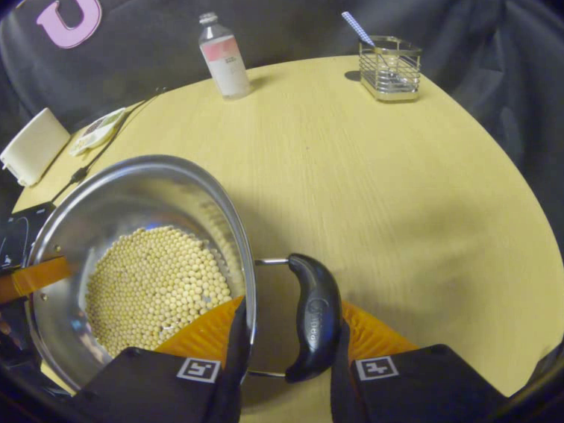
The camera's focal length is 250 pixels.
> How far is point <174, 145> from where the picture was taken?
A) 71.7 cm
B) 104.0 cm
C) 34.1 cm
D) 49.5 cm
C
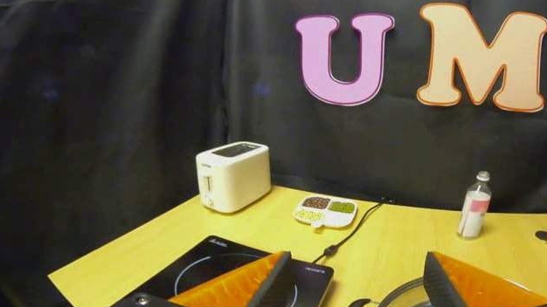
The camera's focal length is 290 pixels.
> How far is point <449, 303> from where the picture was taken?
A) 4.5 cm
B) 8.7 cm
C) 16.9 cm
B
